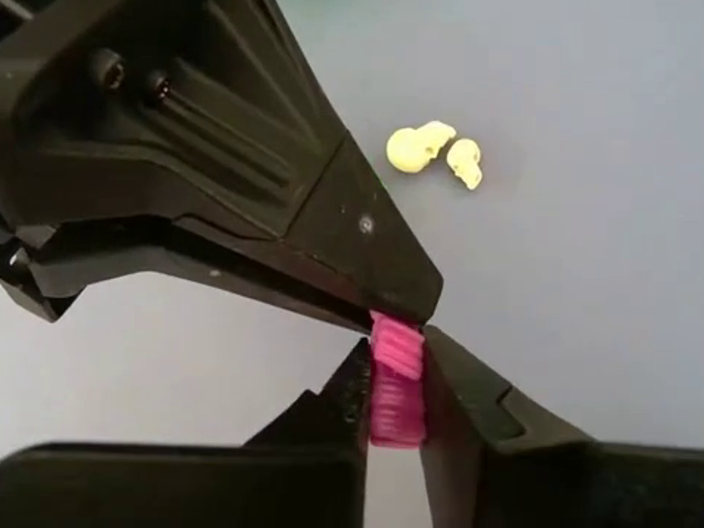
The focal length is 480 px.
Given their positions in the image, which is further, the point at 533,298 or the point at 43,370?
the point at 43,370

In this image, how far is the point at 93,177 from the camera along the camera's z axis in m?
0.070

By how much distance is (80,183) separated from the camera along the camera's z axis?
0.071 m

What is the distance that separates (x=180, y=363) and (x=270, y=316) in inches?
2.39

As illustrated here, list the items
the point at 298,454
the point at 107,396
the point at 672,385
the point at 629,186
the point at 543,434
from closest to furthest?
the point at 298,454 < the point at 543,434 < the point at 672,385 < the point at 629,186 < the point at 107,396

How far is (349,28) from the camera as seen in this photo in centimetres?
28.5

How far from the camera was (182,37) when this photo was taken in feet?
0.263

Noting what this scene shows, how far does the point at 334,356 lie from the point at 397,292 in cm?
15.4

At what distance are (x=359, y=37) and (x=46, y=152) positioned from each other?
0.253 meters

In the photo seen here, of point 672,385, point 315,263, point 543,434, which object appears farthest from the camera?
point 672,385

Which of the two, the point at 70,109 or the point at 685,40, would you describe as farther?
the point at 685,40

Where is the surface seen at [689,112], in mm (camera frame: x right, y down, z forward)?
(153, -69, 224)

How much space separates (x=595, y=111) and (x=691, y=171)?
5.0 cm

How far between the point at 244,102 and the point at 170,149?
17mm

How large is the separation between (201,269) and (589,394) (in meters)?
0.181

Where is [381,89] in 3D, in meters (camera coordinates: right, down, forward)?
(0.016, -0.098, 0.270)

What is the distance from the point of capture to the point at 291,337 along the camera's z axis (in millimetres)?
251

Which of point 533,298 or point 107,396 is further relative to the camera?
point 107,396

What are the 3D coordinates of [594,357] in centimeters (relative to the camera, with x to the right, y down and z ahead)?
(10.5, 4.1, 21.2)

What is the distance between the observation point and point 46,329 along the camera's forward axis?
0.297 meters

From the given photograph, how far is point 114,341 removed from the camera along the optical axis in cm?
28.1

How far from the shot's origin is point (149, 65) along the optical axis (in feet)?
0.247

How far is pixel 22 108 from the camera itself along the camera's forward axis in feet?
0.188
